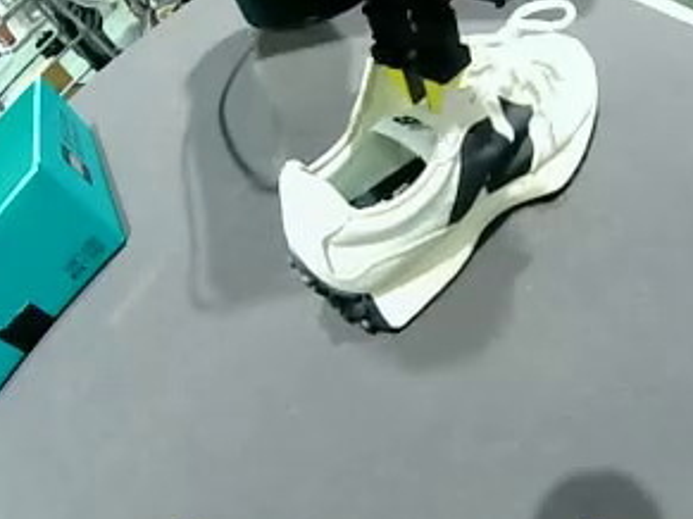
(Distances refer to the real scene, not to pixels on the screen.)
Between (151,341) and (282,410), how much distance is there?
0.521 feet

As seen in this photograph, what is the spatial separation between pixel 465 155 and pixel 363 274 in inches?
3.67

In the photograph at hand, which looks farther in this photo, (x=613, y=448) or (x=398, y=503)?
(x=398, y=503)

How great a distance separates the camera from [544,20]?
0.48 m

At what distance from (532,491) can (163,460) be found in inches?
10.66

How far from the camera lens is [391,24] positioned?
267mm

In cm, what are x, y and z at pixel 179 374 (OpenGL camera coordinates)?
(-13.7, -8.8, -38.7)

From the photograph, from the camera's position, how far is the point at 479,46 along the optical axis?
350 mm

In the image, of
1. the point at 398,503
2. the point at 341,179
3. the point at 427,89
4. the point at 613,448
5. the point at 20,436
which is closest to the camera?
the point at 613,448

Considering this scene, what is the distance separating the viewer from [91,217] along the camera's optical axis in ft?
1.56

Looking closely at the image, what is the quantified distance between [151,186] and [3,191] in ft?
1.26

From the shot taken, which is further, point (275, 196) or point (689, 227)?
point (275, 196)

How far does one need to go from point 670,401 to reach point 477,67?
25.4 cm

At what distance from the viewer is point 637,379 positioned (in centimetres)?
25.6

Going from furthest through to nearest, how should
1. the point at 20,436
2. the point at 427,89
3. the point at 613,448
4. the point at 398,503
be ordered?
the point at 20,436, the point at 427,89, the point at 398,503, the point at 613,448

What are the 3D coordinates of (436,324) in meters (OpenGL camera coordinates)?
(0.059, -0.043, -0.326)

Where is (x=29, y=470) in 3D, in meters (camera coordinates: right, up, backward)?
(-0.333, -0.189, -0.408)

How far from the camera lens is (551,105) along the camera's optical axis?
1.070 ft

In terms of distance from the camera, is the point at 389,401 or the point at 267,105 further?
the point at 267,105

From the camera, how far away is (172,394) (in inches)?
14.99

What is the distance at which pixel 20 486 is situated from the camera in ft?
1.32

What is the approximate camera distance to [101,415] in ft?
1.32

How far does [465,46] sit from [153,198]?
39.2 cm
